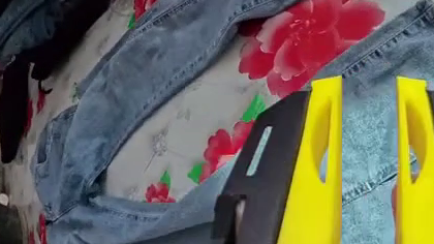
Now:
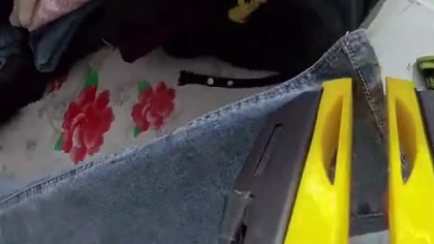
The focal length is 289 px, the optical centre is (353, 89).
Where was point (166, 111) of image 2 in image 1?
out of view
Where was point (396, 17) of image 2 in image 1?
out of view
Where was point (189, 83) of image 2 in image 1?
out of view
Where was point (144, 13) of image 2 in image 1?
out of view
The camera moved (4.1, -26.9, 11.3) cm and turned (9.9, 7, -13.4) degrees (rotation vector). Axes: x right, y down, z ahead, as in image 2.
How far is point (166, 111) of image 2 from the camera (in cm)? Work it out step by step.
In image 1: out of view, so can't triangulate
Estimated depth ≈ 36.5 cm
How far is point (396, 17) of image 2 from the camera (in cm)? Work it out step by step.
In image 1: out of view, so can't triangulate
Estimated depth ≈ 40.7 cm
